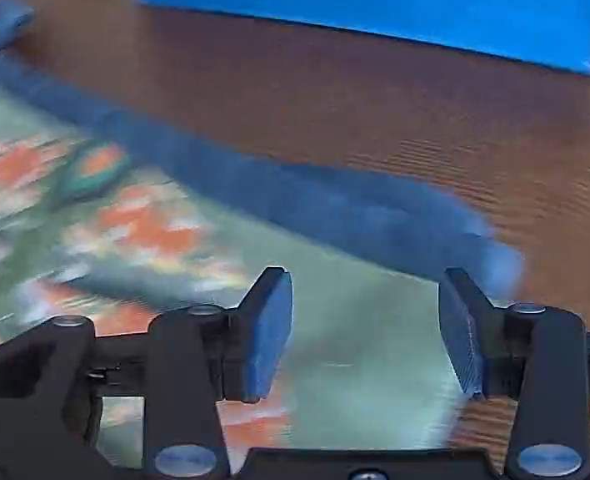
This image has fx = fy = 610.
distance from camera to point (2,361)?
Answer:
Looks like 3.2 inches.
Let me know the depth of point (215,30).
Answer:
About 13.6 inches from the camera.
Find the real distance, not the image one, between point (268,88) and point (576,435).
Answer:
Roughly 10.3 inches.
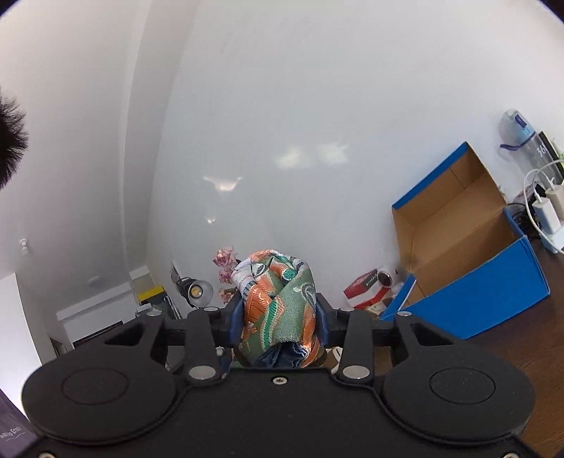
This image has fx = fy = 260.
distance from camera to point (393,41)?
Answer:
Looks like 21.5 inches.
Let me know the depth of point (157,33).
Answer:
About 44.3 inches from the camera.
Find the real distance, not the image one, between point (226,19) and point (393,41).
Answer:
Roughly 33.6 inches.
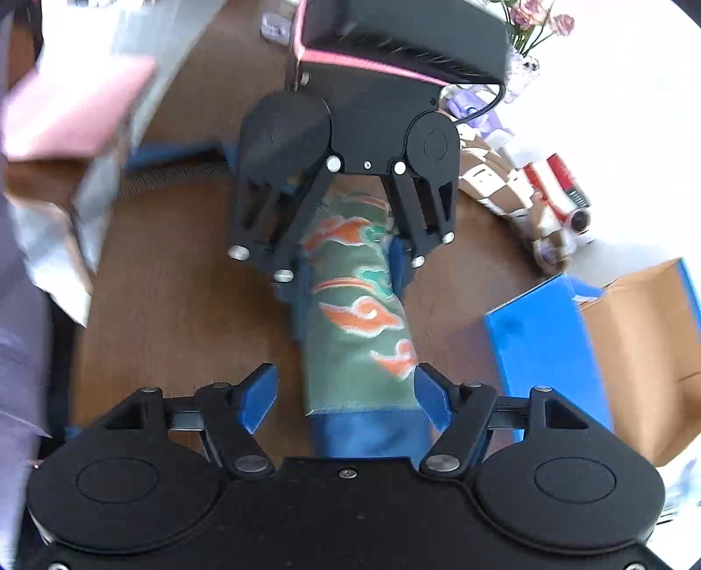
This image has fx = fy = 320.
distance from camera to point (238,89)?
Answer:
Looks like 11.7 inches.
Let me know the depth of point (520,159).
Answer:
About 30.3 inches from the camera.
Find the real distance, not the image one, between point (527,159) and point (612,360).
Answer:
Roughly 23.7 inches.
